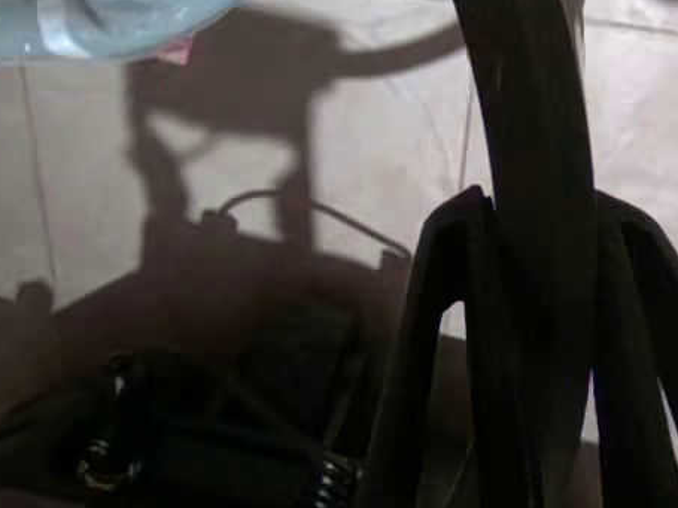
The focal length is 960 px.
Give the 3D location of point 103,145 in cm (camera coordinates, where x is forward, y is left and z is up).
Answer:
(70.4, 16.3, 7.7)

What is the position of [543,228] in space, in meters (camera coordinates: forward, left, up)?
(0.102, -0.022, 0.003)

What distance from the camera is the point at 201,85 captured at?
65.9 cm

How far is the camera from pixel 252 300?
737 mm

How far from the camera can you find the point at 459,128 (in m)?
0.622

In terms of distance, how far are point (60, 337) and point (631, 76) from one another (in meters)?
0.499

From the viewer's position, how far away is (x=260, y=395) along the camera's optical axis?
0.614m

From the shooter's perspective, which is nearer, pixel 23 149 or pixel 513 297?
pixel 513 297

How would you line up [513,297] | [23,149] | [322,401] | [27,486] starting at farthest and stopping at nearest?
[23,149] → [322,401] → [27,486] → [513,297]

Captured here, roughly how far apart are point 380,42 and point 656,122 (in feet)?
0.593

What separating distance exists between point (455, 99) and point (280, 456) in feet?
0.815

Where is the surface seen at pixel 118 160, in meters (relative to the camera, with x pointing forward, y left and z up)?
(0.706, 0.153, 0.067)

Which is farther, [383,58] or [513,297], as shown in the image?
[383,58]

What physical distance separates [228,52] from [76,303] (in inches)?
10.20

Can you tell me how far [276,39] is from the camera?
24.63 inches

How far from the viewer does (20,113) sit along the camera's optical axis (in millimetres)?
711

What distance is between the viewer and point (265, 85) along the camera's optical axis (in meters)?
0.645

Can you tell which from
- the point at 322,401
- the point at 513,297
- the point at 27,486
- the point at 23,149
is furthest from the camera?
the point at 23,149

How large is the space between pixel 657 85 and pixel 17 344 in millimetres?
553

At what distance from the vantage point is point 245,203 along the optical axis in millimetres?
695

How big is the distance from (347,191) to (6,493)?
284mm

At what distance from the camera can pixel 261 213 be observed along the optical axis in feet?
2.282
